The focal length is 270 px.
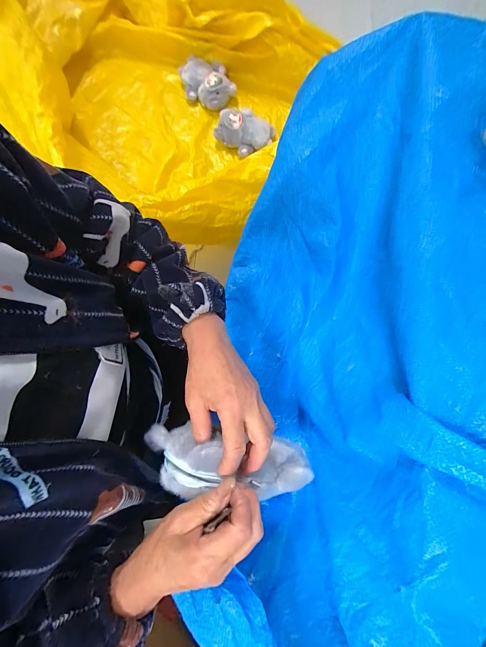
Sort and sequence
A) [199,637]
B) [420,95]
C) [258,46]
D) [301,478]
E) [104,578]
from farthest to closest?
[258,46]
[420,95]
[199,637]
[301,478]
[104,578]

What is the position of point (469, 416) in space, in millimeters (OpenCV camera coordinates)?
(221, 90, 265)

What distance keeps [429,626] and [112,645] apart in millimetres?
257

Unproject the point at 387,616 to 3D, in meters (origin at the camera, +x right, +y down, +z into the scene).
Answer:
(0.134, 0.272, 0.252)

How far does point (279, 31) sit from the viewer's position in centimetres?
76.9

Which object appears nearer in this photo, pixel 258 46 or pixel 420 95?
pixel 420 95

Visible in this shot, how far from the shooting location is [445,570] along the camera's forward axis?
0.23 metres

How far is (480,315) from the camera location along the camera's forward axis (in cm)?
28.9

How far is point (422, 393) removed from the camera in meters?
0.28

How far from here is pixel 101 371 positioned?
251 mm

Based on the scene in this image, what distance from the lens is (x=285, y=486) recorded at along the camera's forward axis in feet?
0.97

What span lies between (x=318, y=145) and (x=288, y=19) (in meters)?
0.71

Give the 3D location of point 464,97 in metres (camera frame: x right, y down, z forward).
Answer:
(0.283, -0.289, 0.347)

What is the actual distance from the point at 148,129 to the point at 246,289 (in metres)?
0.78

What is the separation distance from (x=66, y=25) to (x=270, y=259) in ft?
3.17

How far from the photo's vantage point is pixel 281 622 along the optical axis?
1.130ft

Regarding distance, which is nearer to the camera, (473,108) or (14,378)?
(14,378)

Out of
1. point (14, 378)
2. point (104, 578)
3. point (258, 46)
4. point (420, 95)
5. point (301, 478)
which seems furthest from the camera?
point (258, 46)

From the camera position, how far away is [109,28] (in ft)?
2.87

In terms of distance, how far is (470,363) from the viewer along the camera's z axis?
0.907 ft

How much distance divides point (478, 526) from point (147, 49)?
135.9cm

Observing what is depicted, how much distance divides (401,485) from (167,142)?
1.03m

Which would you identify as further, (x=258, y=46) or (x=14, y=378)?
(x=258, y=46)
